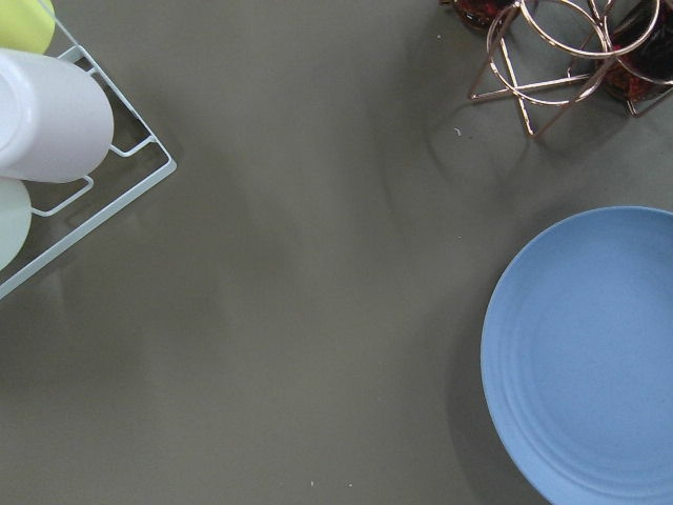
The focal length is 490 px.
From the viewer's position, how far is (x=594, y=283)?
37.5 cm

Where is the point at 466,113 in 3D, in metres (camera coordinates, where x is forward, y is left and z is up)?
(0.400, -0.106, 0.116)

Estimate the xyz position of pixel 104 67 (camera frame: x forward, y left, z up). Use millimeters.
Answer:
(403, 192, 154)

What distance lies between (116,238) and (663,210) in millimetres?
413

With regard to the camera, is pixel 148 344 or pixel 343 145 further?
pixel 343 145

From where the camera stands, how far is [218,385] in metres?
0.356

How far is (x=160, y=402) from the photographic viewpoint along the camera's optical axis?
354mm

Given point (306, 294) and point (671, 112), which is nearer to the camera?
point (306, 294)

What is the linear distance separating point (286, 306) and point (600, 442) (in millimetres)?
249

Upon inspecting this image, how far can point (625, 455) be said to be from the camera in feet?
1.151

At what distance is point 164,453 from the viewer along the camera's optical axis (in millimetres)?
347

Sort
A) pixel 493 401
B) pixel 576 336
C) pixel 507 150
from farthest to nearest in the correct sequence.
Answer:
pixel 507 150 → pixel 576 336 → pixel 493 401

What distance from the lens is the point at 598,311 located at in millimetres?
371

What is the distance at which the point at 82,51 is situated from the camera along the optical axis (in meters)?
0.392

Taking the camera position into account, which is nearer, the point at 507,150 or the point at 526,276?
the point at 526,276

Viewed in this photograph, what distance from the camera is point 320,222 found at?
0.380 meters

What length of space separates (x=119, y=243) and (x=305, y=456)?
212 millimetres

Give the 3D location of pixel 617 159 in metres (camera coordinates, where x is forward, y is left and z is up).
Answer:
(0.396, -0.229, 0.077)

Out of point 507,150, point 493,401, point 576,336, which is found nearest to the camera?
point 493,401

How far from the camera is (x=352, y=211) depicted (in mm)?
382

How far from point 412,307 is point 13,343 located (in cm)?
29.8

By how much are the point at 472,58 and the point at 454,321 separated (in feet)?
0.722

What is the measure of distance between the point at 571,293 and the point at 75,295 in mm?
377
